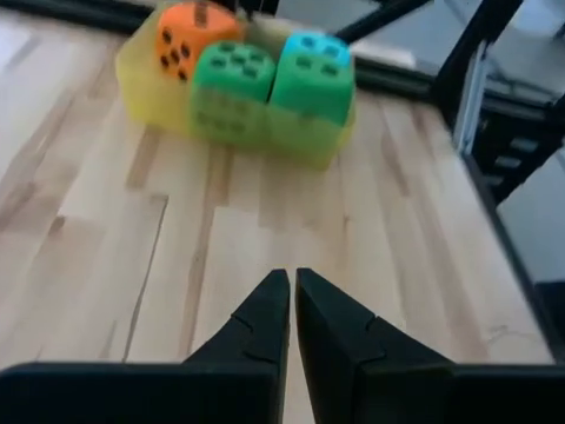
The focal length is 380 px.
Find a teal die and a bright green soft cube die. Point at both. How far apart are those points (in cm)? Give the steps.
Teal die: at (306, 41), depth: about 46.0 cm
Bright green soft cube die: at (236, 68), depth: about 38.0 cm
Gap across the image: about 10.3 cm
Depth gap = 46.0 - 38.0 = 8.0 cm
Distance = sqrt(gap across the image^2 + depth gap^2) = sqrt(10.3^2 + 8.0^2) = 13.0 cm
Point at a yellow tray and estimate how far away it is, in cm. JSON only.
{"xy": [306, 137], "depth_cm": 40.1}
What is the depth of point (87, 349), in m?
0.261
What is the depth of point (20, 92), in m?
0.413
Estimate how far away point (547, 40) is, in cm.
353.5
